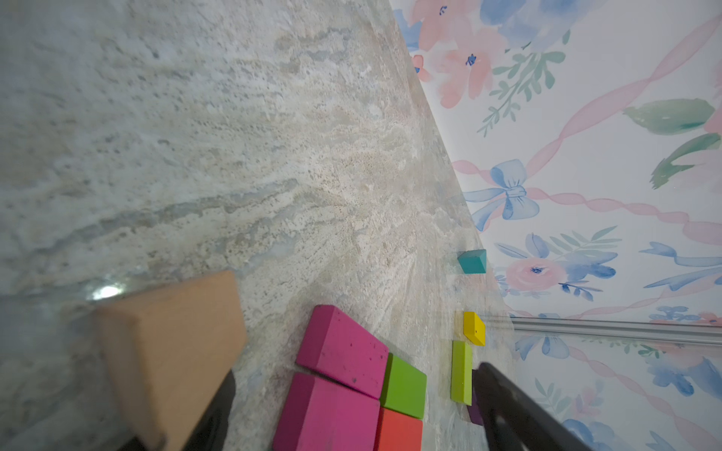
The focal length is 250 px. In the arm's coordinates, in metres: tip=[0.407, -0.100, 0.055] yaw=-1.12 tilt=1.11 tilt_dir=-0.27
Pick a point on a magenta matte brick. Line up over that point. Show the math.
Magenta matte brick: pixel (339, 351)
Where the gripper would land: (285, 359)
Offset right in the image ≈ 0.022 m
Offset up in the image ≈ 0.002 m
Image right, in the arm's axes = (cos(yaw), sin(yaw)) = (cos(-1.12), sin(-1.12)) = (0.436, -0.900)
Image up, in the arm's axes = (-sin(yaw), cos(yaw)) = (0.900, 0.436)
Move = offset right * image right + offset up * image up = 0.022 * (0.436, -0.900) + 0.002 * (0.900, 0.436) = (0.011, -0.019) m
Goal = tip + move = (0.407, -0.100) + (0.011, -0.019) = (0.418, -0.119) m
Length of the move = sqrt(0.011^2 + (-0.019)^2) = 0.022 m
Already lined up (within 0.02 m)? 0.022 >= 0.02, so no
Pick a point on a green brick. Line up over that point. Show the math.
Green brick: pixel (404, 381)
Where the gripper would land: (285, 359)
Offset right in the image ≈ 0.092 m
Offset up in the image ≈ -0.025 m
Image right, in the arm's axes = (cos(yaw), sin(yaw)) = (cos(-1.12), sin(-1.12)) = (0.436, -0.900)
Image up, in the arm's axes = (-sin(yaw), cos(yaw)) = (0.900, 0.436)
Move = offset right * image right + offset up * image up = 0.092 * (0.436, -0.900) + (-0.025) * (0.900, 0.436) = (0.018, -0.094) m
Goal = tip + move = (0.407, -0.100) + (0.018, -0.094) = (0.425, -0.194) m
Length of the move = sqrt(0.018^2 + (-0.094)^2) = 0.096 m
Already lined up (within 0.02 m)? 0.096 >= 0.02, so no
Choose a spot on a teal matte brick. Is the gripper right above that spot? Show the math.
Teal matte brick: pixel (472, 260)
Where the gripper would land: (285, 359)
Offset right in the image ≈ 0.305 m
Offset up in the image ≈ 0.080 m
Image right, in the arm's axes = (cos(yaw), sin(yaw)) = (cos(-1.12), sin(-1.12)) = (0.436, -0.900)
Image up, in the arm's axes = (-sin(yaw), cos(yaw)) = (0.900, 0.436)
Move = offset right * image right + offset up * image up = 0.305 * (0.436, -0.900) + 0.080 * (0.900, 0.436) = (0.205, -0.240) m
Goal = tip + move = (0.407, -0.100) + (0.205, -0.240) = (0.612, -0.340) m
Length of the move = sqrt(0.205^2 + (-0.240)^2) = 0.316 m
Lined up (within 0.02 m)? 0.316 >= 0.02, so no
